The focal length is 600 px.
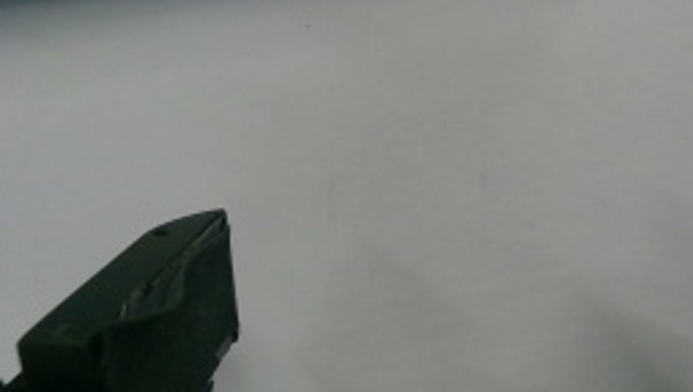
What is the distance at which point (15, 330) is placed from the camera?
12.4cm

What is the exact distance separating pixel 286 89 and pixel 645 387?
0.335 ft

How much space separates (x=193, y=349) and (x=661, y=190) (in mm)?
101

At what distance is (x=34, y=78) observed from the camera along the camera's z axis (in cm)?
15.5

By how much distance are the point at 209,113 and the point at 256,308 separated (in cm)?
5.0

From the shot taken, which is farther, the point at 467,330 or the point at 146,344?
the point at 467,330

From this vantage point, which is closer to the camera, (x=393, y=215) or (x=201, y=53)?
(x=393, y=215)

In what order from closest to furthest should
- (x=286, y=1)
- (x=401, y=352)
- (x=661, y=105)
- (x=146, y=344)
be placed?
(x=146, y=344)
(x=401, y=352)
(x=661, y=105)
(x=286, y=1)

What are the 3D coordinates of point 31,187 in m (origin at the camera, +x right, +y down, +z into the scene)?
(-0.067, -0.002, 0.140)

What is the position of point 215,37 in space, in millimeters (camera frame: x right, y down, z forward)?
(-32, -40, 156)

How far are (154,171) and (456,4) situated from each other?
3.36 inches

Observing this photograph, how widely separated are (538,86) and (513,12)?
0.03 metres

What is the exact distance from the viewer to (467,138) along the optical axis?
135 mm

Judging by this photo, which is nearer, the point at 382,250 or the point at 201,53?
the point at 382,250

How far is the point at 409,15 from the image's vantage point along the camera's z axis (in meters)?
0.15

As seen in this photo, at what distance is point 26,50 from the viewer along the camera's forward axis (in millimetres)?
159

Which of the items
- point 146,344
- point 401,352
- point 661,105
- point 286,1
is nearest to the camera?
point 146,344

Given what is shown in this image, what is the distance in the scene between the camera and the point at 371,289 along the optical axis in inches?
4.72

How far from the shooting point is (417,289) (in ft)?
0.39

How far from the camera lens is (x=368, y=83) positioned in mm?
145

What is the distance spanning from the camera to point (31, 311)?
12.5cm

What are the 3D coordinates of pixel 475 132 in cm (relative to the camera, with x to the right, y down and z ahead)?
(3.0, -1.5, 13.5)

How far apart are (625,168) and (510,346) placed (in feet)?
0.16
